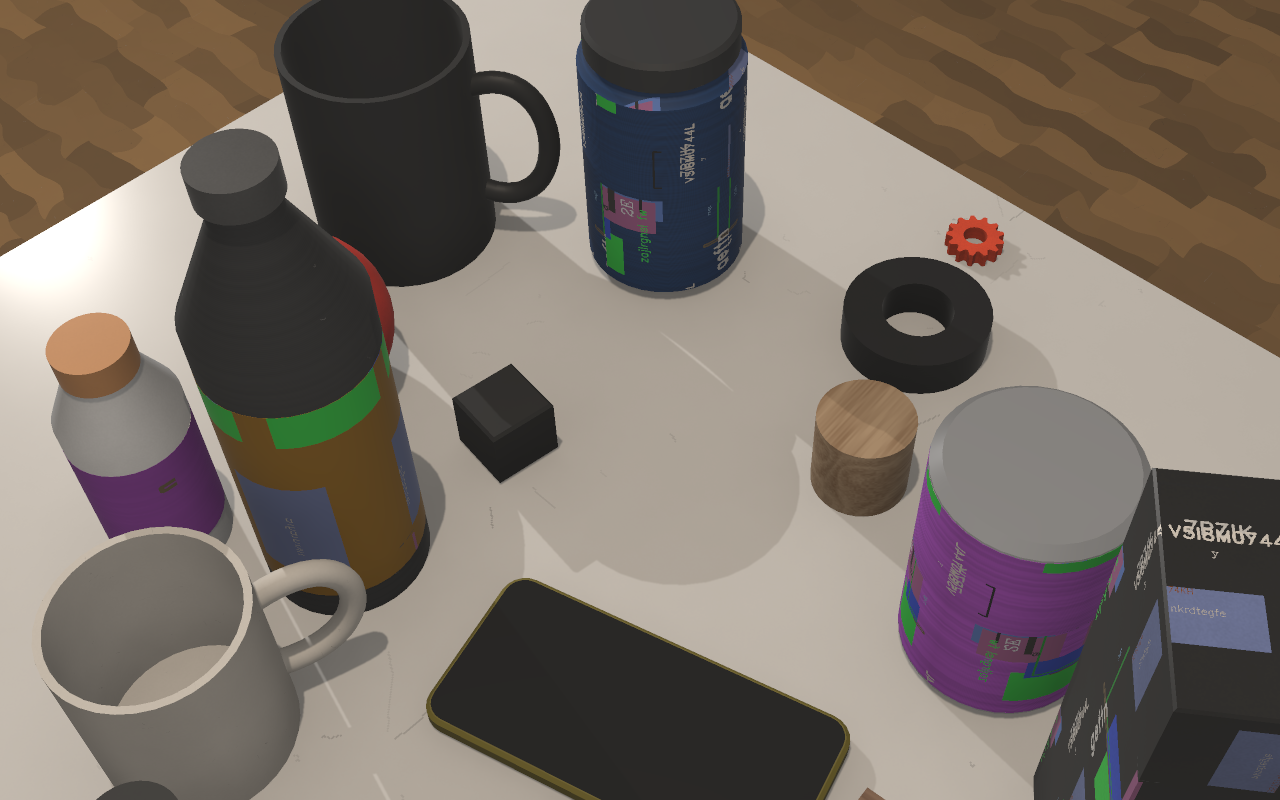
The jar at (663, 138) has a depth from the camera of 63.5 cm.
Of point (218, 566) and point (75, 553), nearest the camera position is point (218, 566).
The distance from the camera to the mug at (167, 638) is 58.4 cm.
